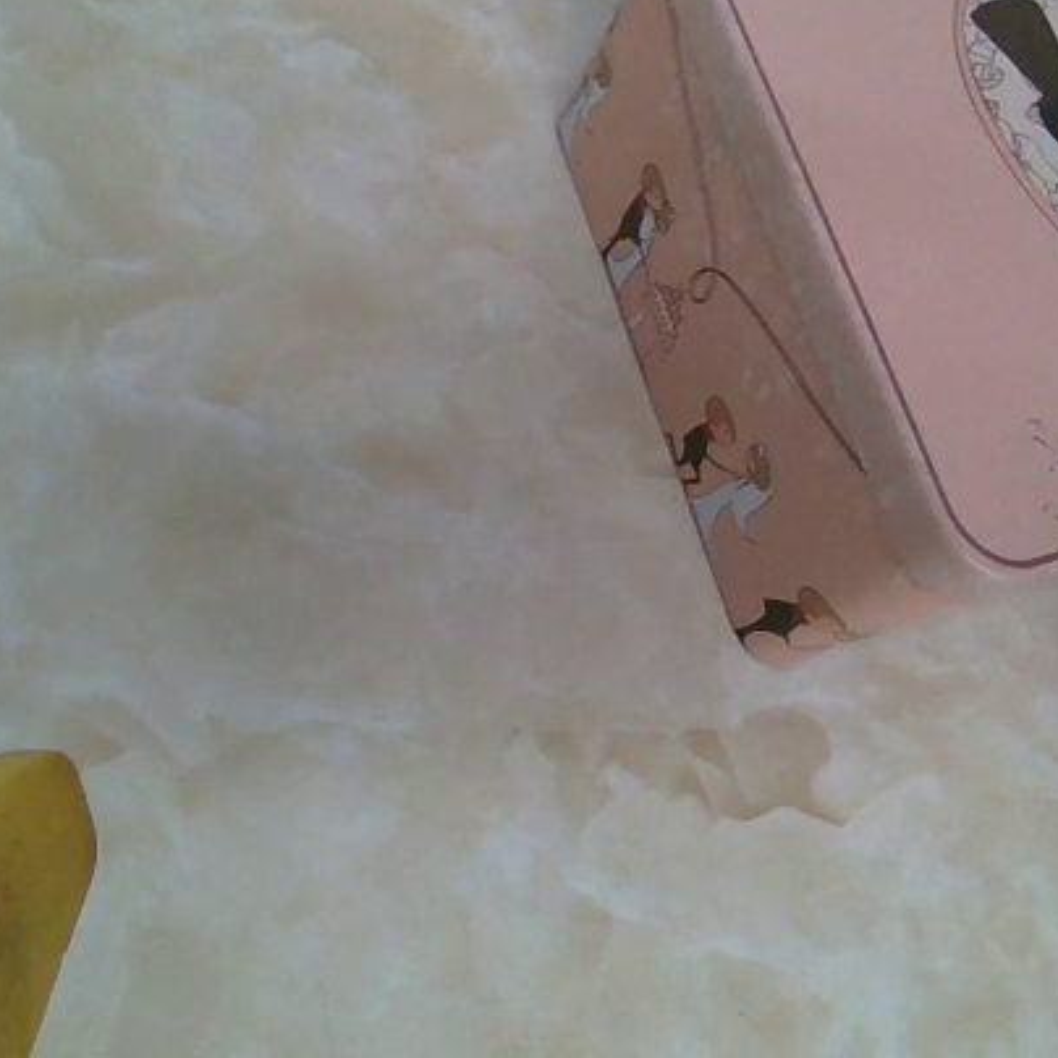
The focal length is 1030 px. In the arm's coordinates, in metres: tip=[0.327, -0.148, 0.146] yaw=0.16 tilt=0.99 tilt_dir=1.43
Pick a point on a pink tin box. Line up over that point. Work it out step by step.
Pink tin box: at (1022, 239)
Spot straight below the gripper: (330, 890)
Offset right in the image ≈ 0.119 m
Offset up in the image ≈ 0.132 m
Image right, in the arm's axes = (cos(yaw), sin(yaw)) = (cos(0.16), sin(0.16)) = (0.987, 0.159)
Image up, in the arm's axes = (-sin(yaw), cos(yaw)) = (-0.159, 0.987)
Move = offset right × image right + offset up × image up = 0.119 × (0.987, 0.159) + 0.132 × (-0.159, 0.987) = (0.096, 0.149) m
New position = tip + move = (0.327, -0.148) + (0.096, 0.149) = (0.423, 0.001) m
Distance to move = √(0.096² + 0.149²) = 0.177 m
Lined up before moving (within 0.02 m)? 0.177 ≥ 0.02, so no
